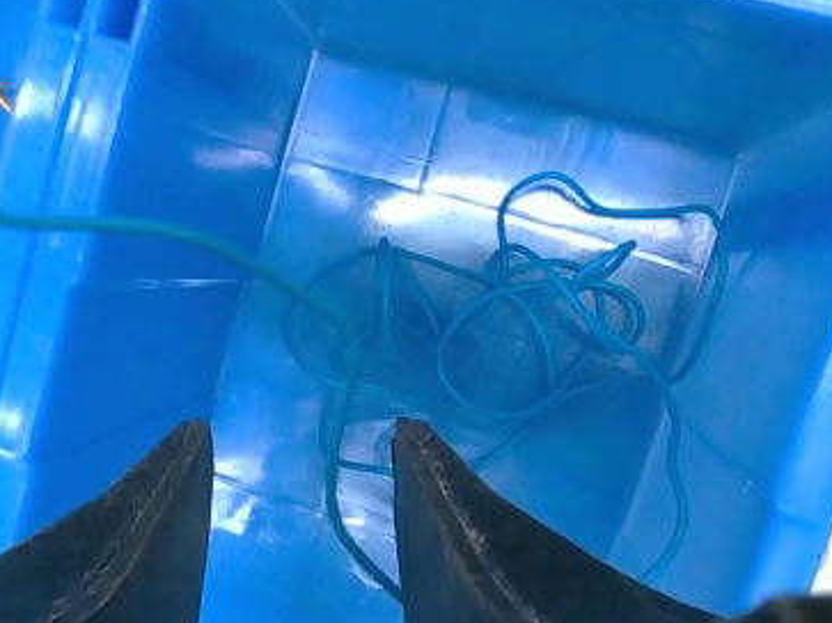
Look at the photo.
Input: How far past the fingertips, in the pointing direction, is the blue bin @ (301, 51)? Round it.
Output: Estimated 14 centimetres.
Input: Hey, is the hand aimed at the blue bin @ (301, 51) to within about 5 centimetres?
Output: Yes.
